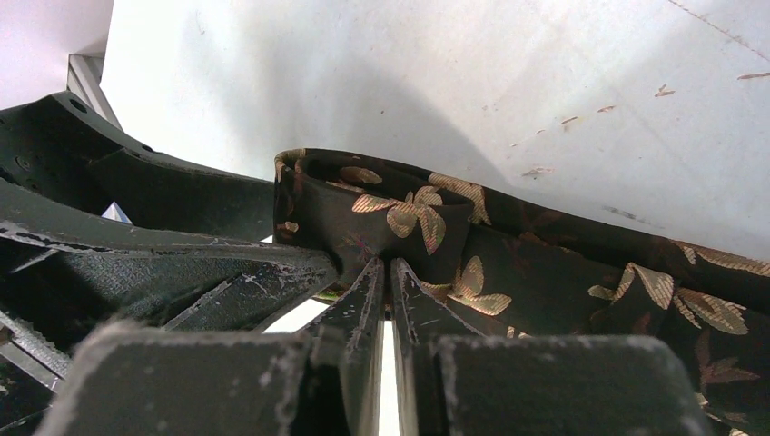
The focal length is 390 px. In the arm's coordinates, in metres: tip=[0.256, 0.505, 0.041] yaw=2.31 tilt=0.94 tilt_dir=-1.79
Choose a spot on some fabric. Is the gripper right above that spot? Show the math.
Fabric: at (538, 272)
Going straight down, the gripper lands at: (386, 265)
Offset right in the image ≈ 0.051 m
Offset up in the image ≈ 0.001 m
Image right, in the arm's axes = (cos(yaw), sin(yaw)) = (cos(2.31), sin(2.31)) = (-0.674, 0.739)
Image up, in the arm's axes = (-sin(yaw), cos(yaw)) = (-0.739, -0.674)
Move = offset right × image right + offset up × image up = 0.051 × (-0.674, 0.739) + 0.001 × (-0.739, -0.674) = (-0.035, 0.037) m
Target = tip + move = (0.256, 0.505) + (-0.035, 0.037) = (0.221, 0.542) m
Length of the move = √((-0.035)² + 0.037²) = 0.051 m
Lined up (within 0.02 m)? 0.051 ≥ 0.02, so no
